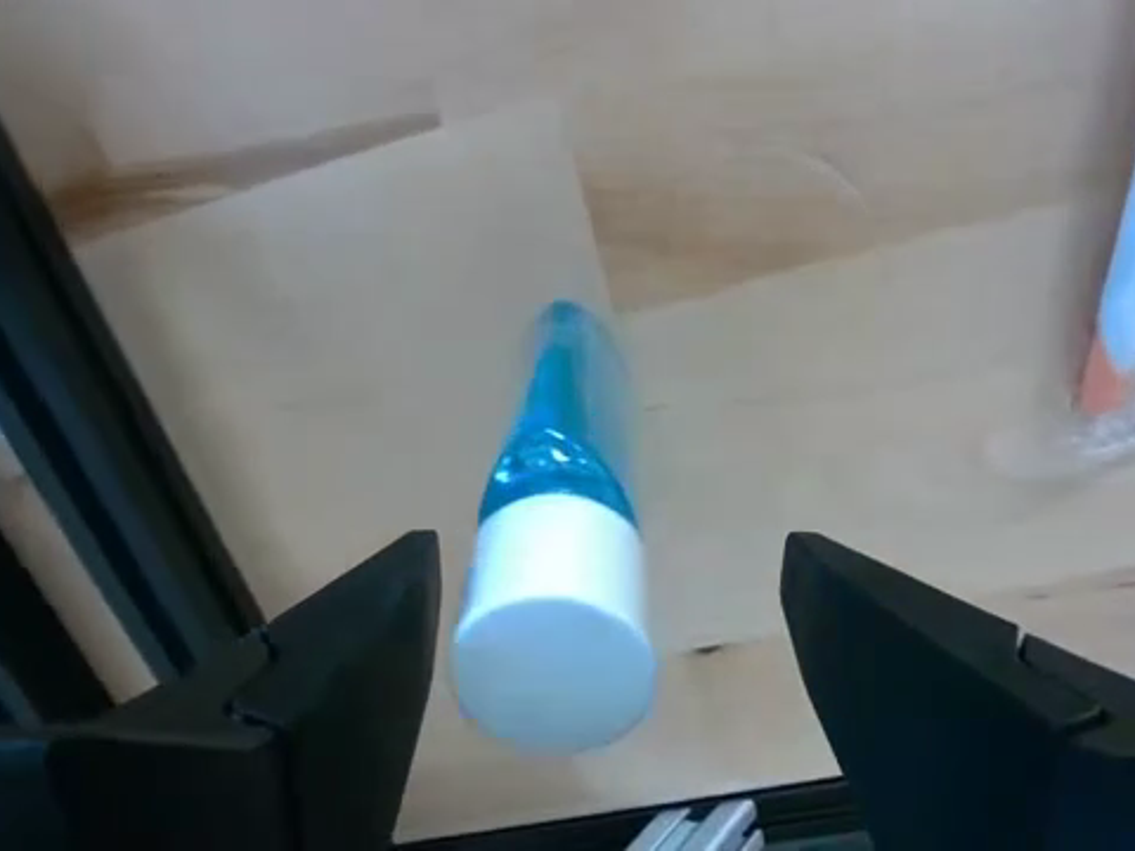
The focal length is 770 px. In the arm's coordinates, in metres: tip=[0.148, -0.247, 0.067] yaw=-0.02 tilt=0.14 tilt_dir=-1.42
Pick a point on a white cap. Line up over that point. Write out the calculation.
White cap: at (554, 568)
Where the gripper would land: (610, 565)
Gap right in the image ≈ -0.009 m
Gap up in the image ≈ 0.016 m
Image right, in the arm's axes = (cos(yaw), sin(yaw)) = (cos(-0.02), sin(-0.02)) = (1.000, -0.020)
Image up, in the arm's axes = (-sin(yaw), cos(yaw)) = (0.020, 1.000)
Move = gap right × image right + gap up × image up = -0.009 × (1.000, -0.020) + 0.016 × (0.020, 1.000) = (-0.009, 0.016) m
New position = tip + move = (0.148, -0.247) + (-0.009, 0.016) = (0.139, -0.231) m
Distance to move = √((-0.009)² + 0.016²) = 0.018 m
Lined up already (within 0.02 m)? 0.018 < 0.02, so yes
